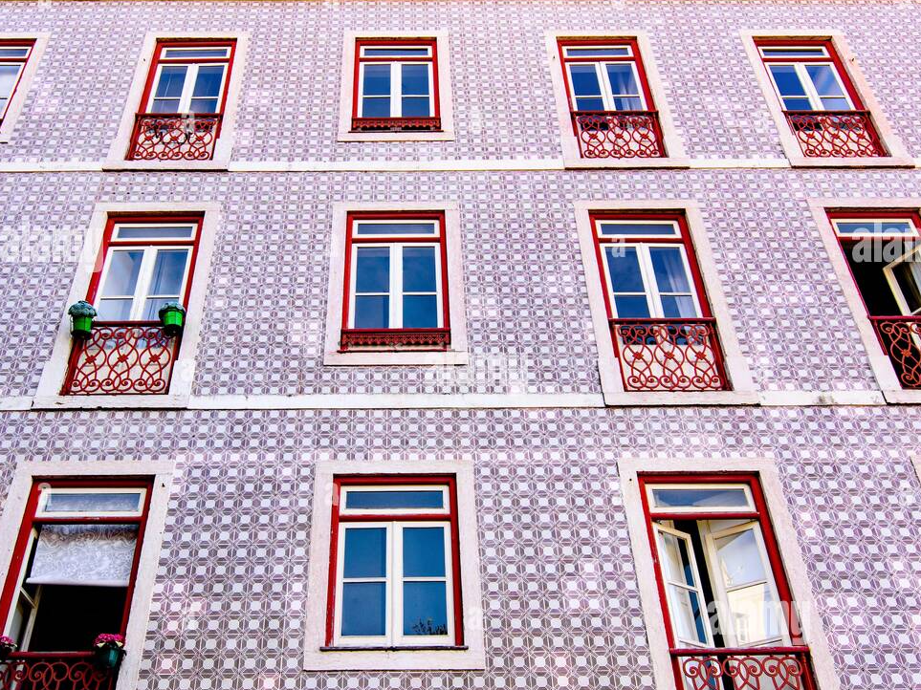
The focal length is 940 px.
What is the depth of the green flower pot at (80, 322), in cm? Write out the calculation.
Edge pixels: (82, 300), (83, 339)
True size ≈ 31.8 cm
Apparent size = √((83 − 82)² + (339 − 300)²) = 39 px
Depth = focal length × true size / apparent size = 940 × 31.8 / 39 = 766.5 cm
